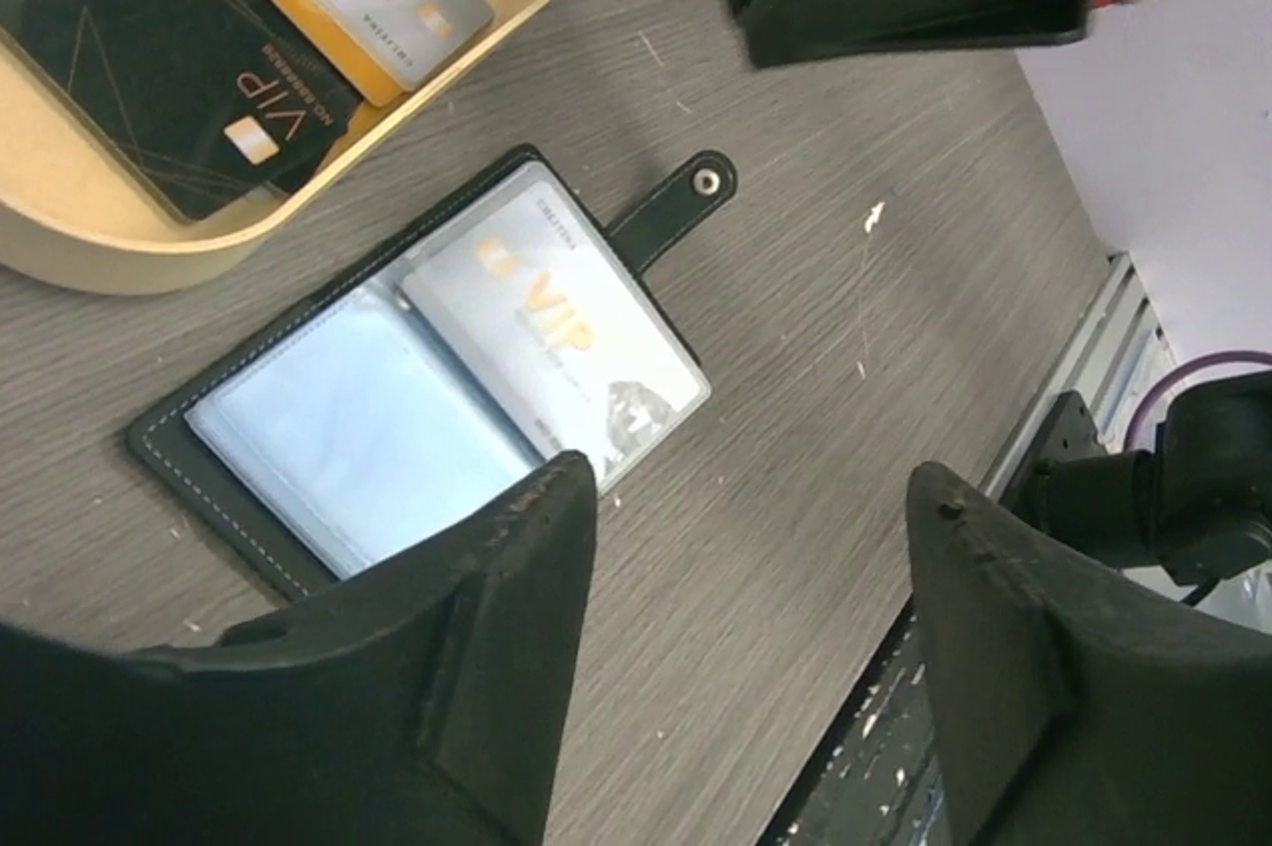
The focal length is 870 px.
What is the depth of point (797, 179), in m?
0.411
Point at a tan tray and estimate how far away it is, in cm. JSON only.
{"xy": [33, 225], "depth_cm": 16.4}
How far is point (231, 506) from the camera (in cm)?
20.5
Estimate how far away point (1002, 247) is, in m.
0.553
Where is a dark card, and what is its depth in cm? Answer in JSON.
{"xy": [121, 3], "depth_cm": 20.9}
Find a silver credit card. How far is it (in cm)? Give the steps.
Pixel: (522, 289)
Opposite edges: (470, 223), (649, 447)
Size in pixels = sqrt((649 - 470)^2 + (447 - 223)^2) = 287 px
Actual size: about 8.9 cm
Depth = focal length * actual size / size in pixels = 870 * 8.9 / 287 = 27.0 cm
